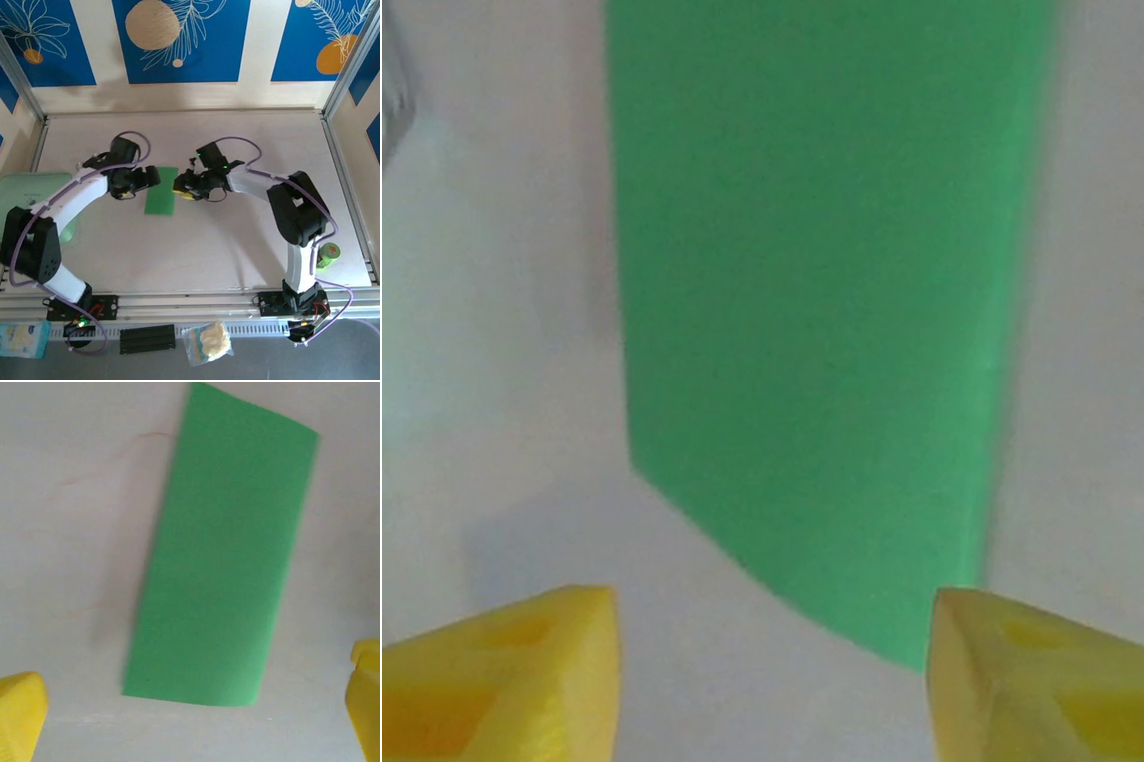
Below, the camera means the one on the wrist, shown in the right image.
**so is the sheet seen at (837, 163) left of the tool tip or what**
no

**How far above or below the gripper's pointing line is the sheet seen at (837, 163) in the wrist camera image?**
up 2.4 cm

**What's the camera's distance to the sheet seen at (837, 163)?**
15.5 cm

